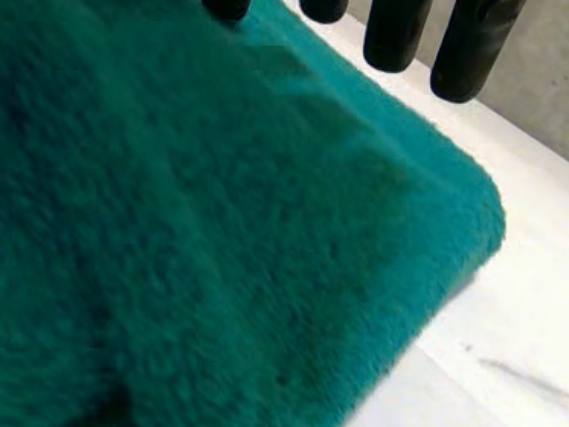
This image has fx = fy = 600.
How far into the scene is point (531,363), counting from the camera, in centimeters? Looks like 23.8 centimeters.
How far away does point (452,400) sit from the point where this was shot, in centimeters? I'd say 19.1 centimeters.
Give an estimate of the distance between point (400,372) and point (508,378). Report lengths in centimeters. 5.5 centimeters or so.
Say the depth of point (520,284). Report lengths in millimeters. It's roughly 299 millimeters from the lens.
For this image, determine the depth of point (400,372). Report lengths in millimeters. It's roughly 188 millimeters from the lens.
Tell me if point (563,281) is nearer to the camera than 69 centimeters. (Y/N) Y
